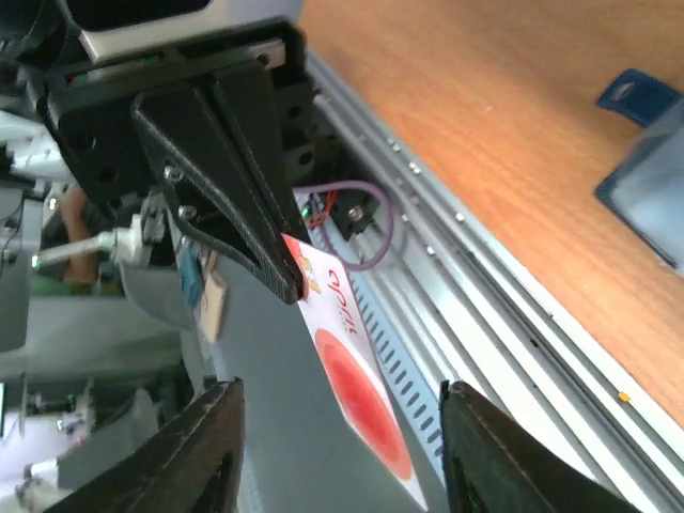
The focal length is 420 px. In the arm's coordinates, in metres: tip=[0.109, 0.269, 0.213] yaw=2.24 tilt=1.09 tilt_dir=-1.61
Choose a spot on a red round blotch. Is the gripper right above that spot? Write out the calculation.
Red round blotch: pixel (361, 403)
Spot straight below the gripper: (678, 358)
Gap right in the image ≈ -0.023 m
Gap up in the image ≈ -0.006 m
Image right, in the arm's axes = (cos(yaw), sin(yaw)) = (cos(2.24), sin(2.24)) = (-0.620, 0.784)
Image up, in the arm's axes = (-sin(yaw), cos(yaw)) = (-0.784, -0.620)
Move = gap right × image right + gap up × image up = -0.023 × (-0.620, 0.784) + (-0.006) × (-0.784, -0.620) = (0.019, -0.014) m
Goal = tip + move = (0.109, 0.269) + (0.019, -0.014) = (0.128, 0.255) m
Length of the move = √(0.019² + (-0.014)²) = 0.024 m
Lined up (within 0.02 m)? 0.024 ≥ 0.02, so no
